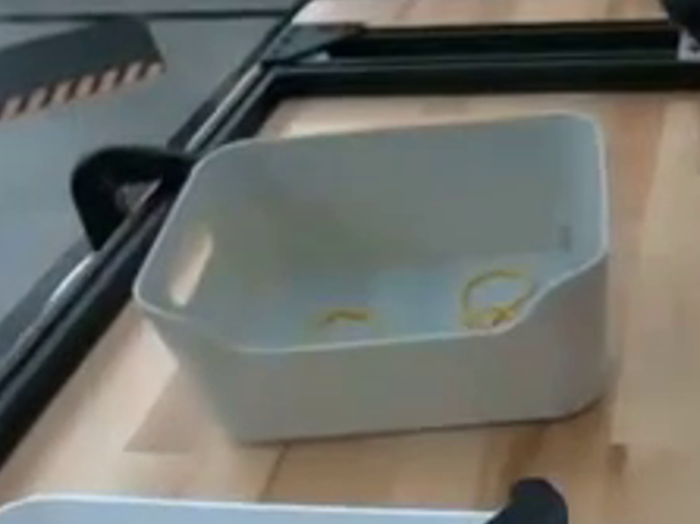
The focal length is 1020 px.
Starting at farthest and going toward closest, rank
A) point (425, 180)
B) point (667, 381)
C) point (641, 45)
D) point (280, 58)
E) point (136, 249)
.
point (280, 58)
point (641, 45)
point (136, 249)
point (425, 180)
point (667, 381)

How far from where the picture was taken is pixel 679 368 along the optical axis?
1.450 feet

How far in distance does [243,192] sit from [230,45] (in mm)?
2755

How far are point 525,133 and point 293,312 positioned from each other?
0.15 m

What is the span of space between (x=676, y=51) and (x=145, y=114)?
7.816 ft

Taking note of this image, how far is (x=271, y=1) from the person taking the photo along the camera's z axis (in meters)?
3.43

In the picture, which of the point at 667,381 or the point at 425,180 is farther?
the point at 425,180

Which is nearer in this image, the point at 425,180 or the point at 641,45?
the point at 425,180

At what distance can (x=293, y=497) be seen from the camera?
1.441ft

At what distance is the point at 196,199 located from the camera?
0.51m

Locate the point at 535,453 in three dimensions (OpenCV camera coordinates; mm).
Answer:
(78, 81, 423)

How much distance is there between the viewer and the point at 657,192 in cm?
56.2

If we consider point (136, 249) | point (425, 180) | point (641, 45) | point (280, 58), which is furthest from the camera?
point (280, 58)

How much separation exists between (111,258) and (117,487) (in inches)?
6.40

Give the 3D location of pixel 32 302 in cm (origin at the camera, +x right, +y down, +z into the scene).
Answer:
(-61.8, 9.0, 227.2)

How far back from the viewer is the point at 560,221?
1.696 feet

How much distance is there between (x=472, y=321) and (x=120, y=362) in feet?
0.58

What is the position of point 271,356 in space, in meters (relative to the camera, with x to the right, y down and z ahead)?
(-0.029, 0.039, 0.429)

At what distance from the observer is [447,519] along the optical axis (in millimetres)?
300

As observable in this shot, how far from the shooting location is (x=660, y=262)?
1.671ft

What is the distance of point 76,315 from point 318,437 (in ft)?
0.53

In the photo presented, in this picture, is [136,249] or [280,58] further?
[280,58]

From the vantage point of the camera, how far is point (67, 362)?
0.55 metres
